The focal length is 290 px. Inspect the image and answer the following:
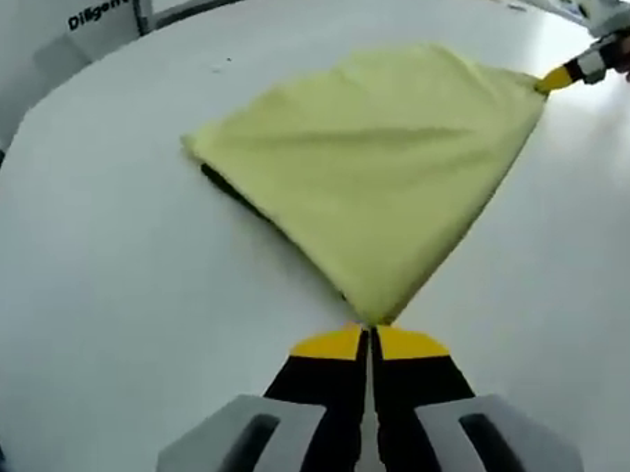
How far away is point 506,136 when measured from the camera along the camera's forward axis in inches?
8.17

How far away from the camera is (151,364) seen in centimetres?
13.1

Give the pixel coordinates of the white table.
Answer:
[115, 295]

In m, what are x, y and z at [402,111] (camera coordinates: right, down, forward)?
(0.074, -0.108, 0.230)

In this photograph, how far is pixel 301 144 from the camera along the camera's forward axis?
21.0cm

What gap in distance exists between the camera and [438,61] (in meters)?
0.287

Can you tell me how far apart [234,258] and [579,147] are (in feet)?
1.063

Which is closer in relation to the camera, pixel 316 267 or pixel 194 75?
pixel 316 267

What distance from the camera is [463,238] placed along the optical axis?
0.512 feet

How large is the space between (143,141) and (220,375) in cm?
23.6

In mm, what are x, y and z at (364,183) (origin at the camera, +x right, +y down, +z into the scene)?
(31, -33, 183)

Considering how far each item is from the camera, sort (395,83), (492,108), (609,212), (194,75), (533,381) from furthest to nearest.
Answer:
(194,75) > (395,83) > (492,108) > (609,212) > (533,381)

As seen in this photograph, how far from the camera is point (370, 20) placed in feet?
1.472

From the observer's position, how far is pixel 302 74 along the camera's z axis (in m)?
0.300

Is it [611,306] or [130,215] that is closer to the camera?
[611,306]

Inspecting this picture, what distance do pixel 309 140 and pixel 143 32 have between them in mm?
2427

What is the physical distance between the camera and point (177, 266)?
6.52 inches

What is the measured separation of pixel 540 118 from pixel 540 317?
9.18 inches
